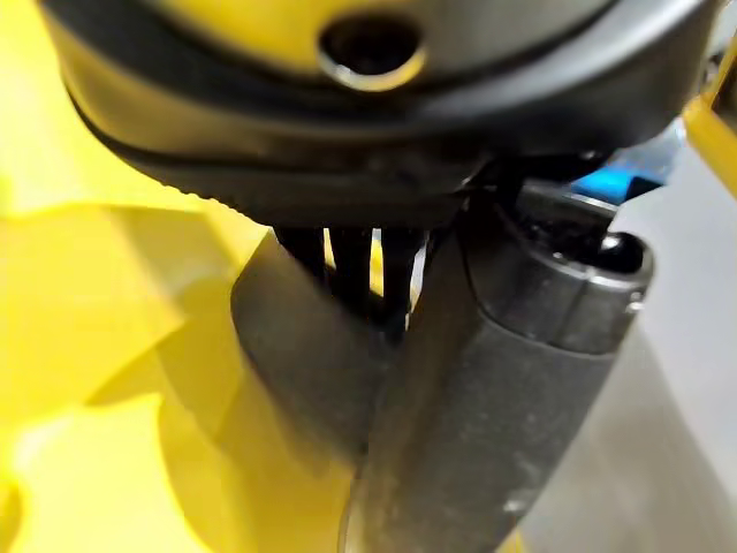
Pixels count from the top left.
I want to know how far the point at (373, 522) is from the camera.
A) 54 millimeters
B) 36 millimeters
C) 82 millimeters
C
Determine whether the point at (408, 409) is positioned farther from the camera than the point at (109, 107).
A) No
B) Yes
B
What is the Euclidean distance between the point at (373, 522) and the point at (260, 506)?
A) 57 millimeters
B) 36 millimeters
B
